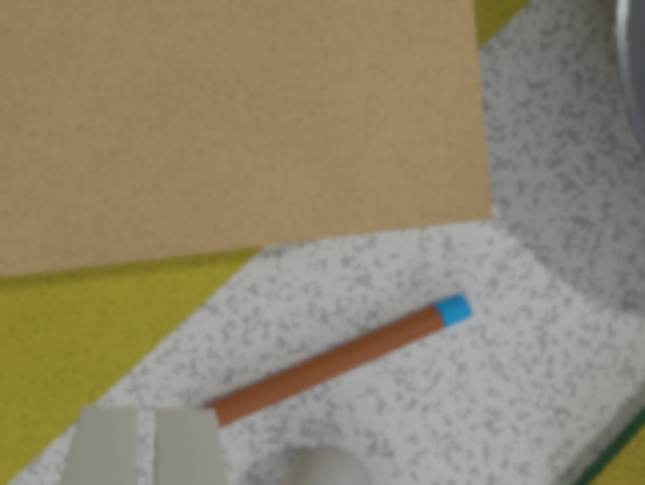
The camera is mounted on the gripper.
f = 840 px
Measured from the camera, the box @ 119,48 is 8.6 in away.
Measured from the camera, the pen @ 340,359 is 12.1 in away.
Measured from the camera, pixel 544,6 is 12.6 in away.
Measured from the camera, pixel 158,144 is 8.9 in away.
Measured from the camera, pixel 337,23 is 9.2 in away.
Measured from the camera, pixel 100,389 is 11.6 in away.
